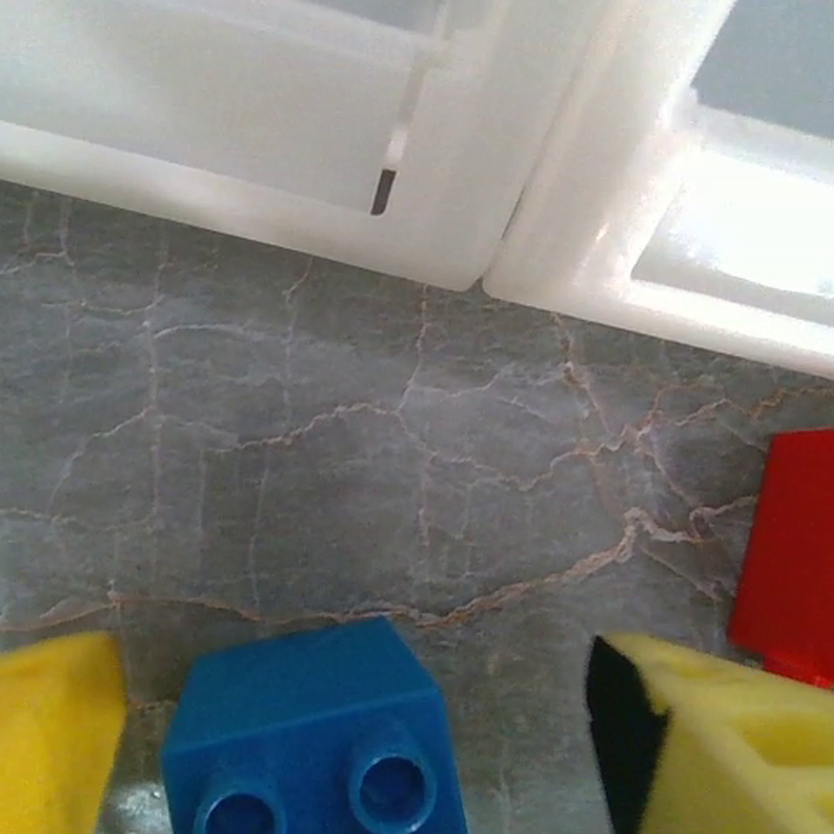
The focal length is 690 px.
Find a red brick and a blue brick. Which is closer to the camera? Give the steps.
Red brick: at (827, 565), depth ≈ 10.3 cm
Blue brick: at (315, 730), depth ≈ 7.7 cm
Comparison: 7.7 < 10.3
Answer: blue brick
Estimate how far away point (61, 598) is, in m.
0.109
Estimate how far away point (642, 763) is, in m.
0.077
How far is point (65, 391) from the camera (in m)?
0.111
